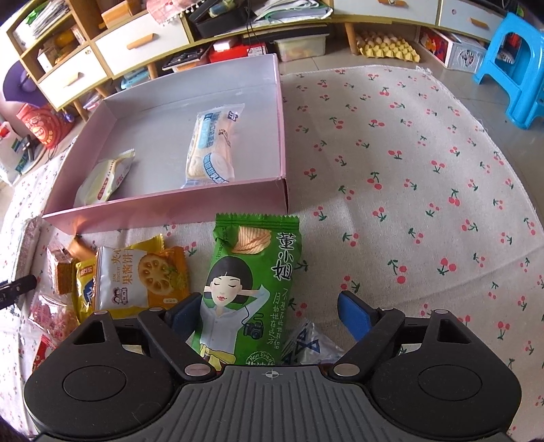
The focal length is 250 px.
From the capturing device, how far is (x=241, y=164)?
0.735 feet

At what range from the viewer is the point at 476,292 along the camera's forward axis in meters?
0.14

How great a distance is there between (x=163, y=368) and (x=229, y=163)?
174mm

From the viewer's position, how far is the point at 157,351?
0.07m

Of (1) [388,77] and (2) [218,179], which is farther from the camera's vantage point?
(1) [388,77]

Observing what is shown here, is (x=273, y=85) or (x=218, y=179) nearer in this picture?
(x=218, y=179)

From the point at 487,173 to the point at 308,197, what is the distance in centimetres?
18.2

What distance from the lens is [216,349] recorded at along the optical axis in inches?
4.18

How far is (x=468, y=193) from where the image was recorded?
0.17 metres

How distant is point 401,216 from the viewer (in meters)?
0.18

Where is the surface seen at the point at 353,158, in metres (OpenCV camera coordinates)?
(0.071, -0.067, 0.210)

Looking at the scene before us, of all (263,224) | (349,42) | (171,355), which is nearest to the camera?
(171,355)

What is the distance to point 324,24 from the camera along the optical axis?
0.70 meters

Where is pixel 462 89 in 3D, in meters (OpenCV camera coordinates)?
(0.793, -0.608, 0.710)

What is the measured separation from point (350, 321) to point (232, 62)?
29.0cm

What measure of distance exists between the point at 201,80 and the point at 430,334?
330mm

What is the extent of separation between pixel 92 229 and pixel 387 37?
1321mm

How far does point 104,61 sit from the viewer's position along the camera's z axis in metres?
0.68

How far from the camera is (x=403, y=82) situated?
9.68 inches

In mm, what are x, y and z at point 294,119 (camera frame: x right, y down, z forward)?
(22, -119, 243)

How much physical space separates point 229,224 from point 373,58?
3.657 ft

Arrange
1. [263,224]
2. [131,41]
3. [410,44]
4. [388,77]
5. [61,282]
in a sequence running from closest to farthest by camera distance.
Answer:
[263,224], [61,282], [388,77], [131,41], [410,44]

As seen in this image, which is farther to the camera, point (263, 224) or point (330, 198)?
point (330, 198)
